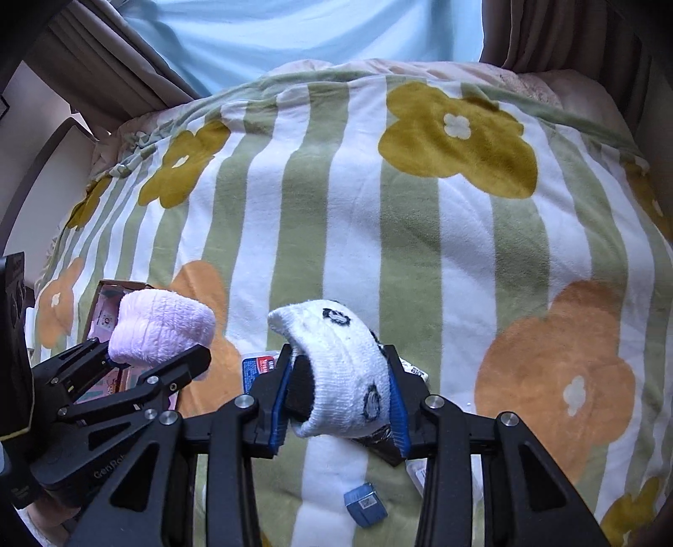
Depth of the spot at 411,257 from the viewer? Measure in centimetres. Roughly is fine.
about 29 cm
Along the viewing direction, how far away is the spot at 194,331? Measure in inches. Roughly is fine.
about 6 in
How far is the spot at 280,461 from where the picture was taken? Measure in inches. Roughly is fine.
about 10 in
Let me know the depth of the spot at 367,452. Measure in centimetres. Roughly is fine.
about 24 cm
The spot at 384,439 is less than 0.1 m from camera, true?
no
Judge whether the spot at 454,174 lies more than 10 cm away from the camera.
yes
